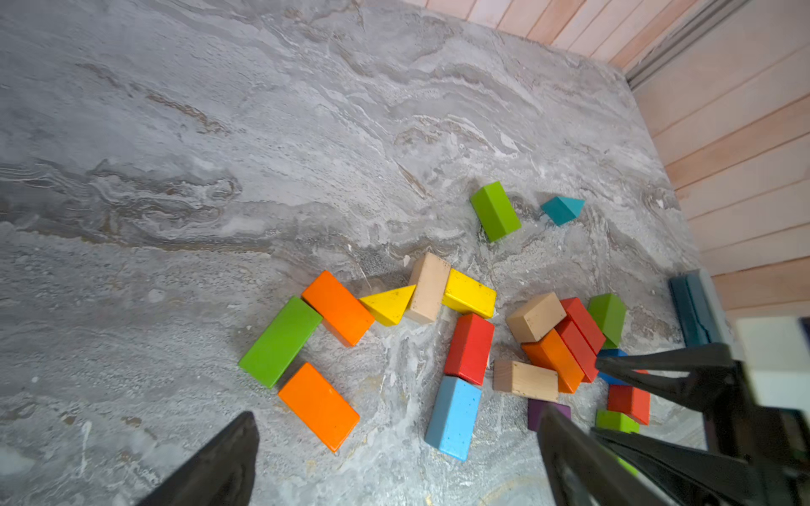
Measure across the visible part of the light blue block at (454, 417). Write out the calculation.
True size ≈ 3.7 cm
Endpoints: (433, 411), (474, 423)
Size in pixels = √((474 − 433)² + (423 − 411)²) = 43 px
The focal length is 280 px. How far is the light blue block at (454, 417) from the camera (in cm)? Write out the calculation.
Depth = focal length × true size / size in pixels = 280 × 3.7 / 43 = 24.1 cm
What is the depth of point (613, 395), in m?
0.346
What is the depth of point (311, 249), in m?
0.268
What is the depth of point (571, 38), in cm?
53.3
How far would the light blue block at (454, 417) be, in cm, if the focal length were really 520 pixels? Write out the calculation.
Depth = focal length × true size / size in pixels = 520 × 3.7 / 43 = 44.7 cm
